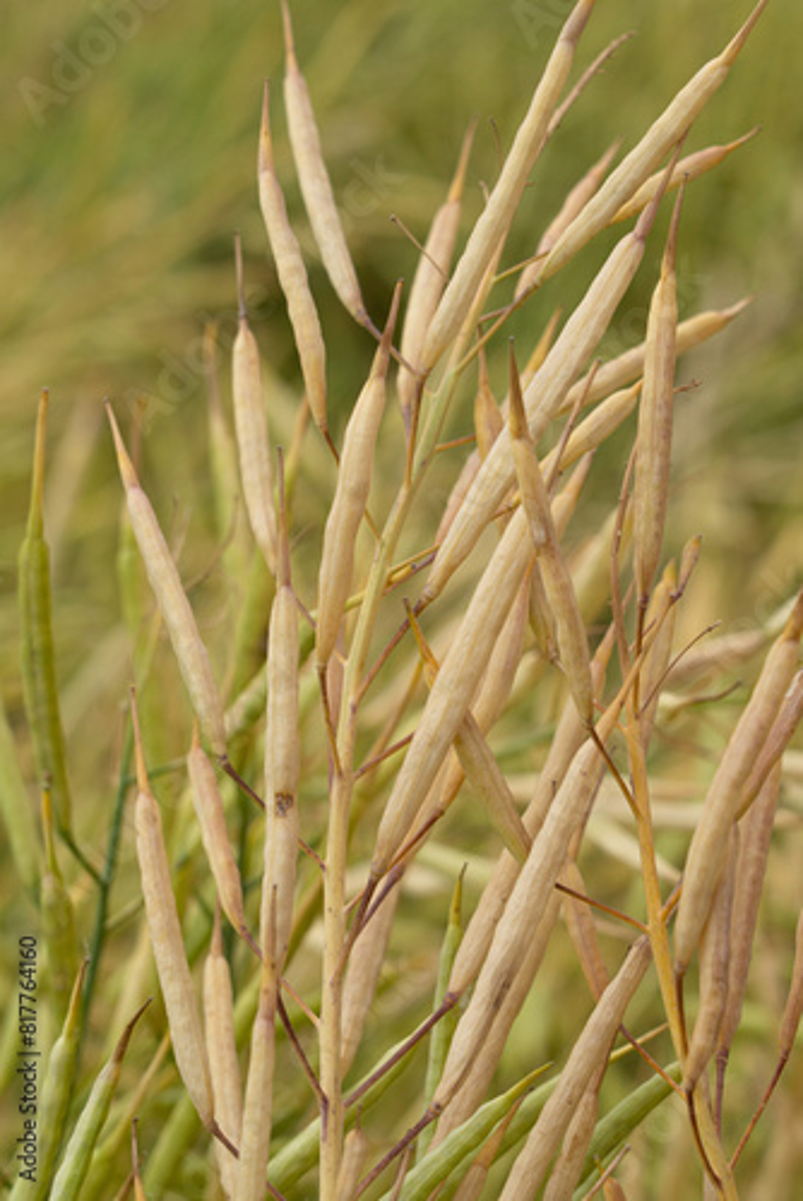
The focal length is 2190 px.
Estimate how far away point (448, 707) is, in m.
0.24
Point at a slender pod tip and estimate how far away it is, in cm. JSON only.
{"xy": [39, 467], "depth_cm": 31.7}
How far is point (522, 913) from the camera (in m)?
0.25
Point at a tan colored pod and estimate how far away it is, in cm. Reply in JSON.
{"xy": [174, 604], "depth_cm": 26.9}
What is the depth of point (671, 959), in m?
0.25
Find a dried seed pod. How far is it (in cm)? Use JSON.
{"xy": [280, 757], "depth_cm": 25.1}
